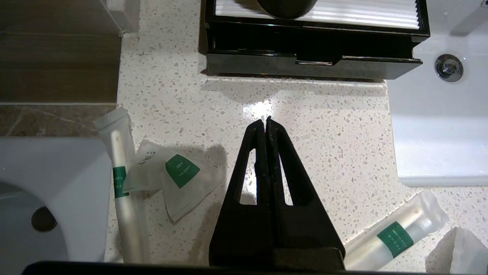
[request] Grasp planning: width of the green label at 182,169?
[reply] 27mm
